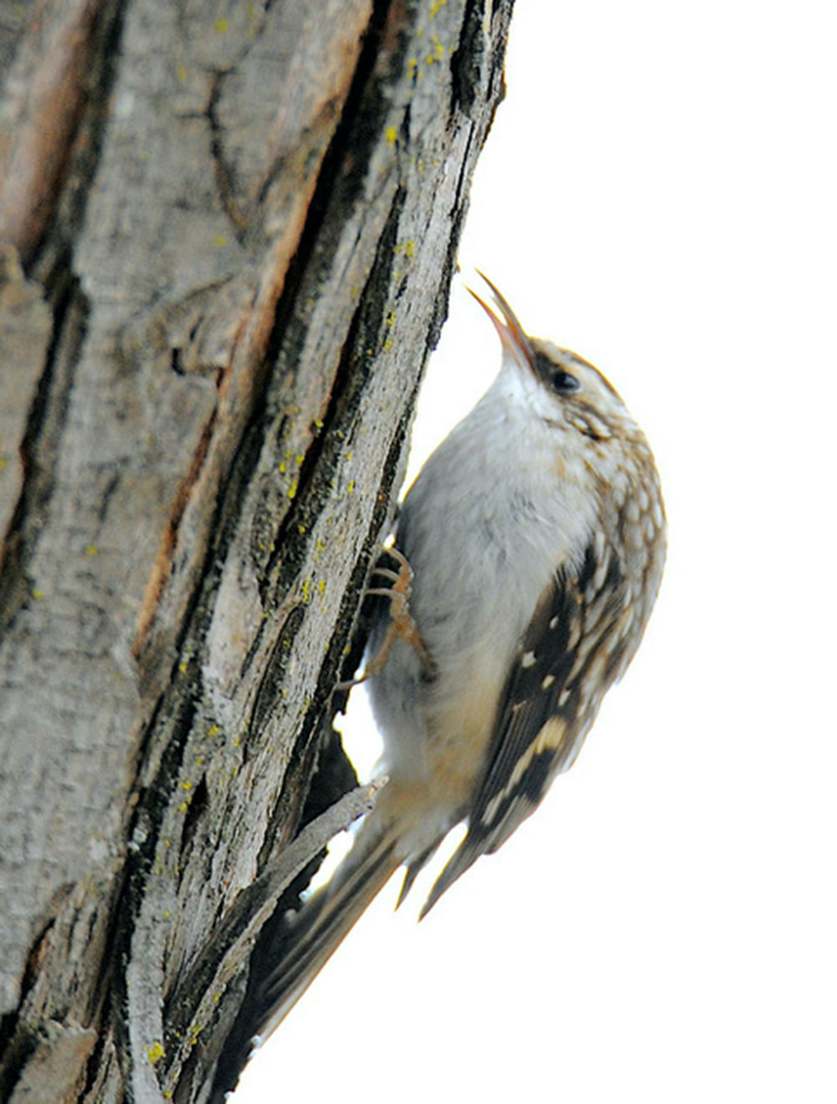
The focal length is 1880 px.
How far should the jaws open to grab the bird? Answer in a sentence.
I'd say 3.8 centimeters.
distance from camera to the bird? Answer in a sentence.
The bird sits about 25.9 centimeters away.
